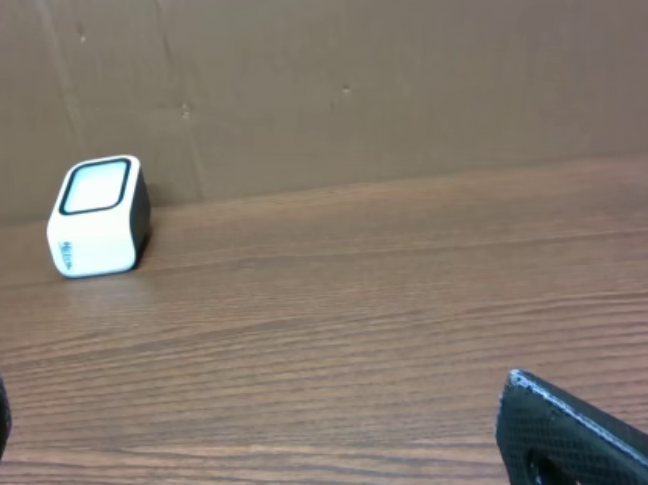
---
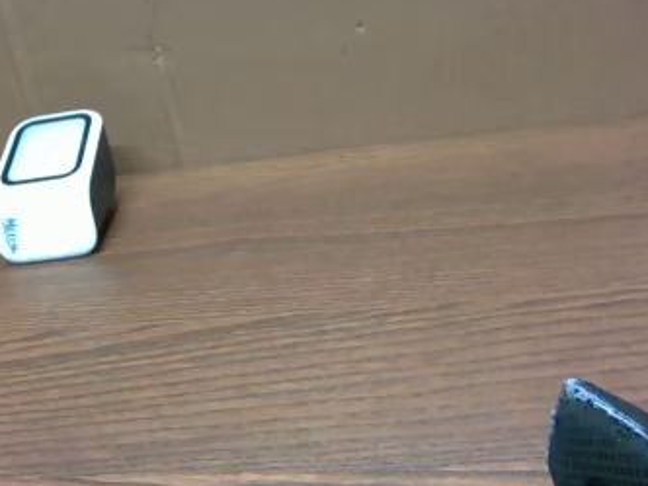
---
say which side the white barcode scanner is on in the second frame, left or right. left
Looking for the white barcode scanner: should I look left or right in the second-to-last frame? left
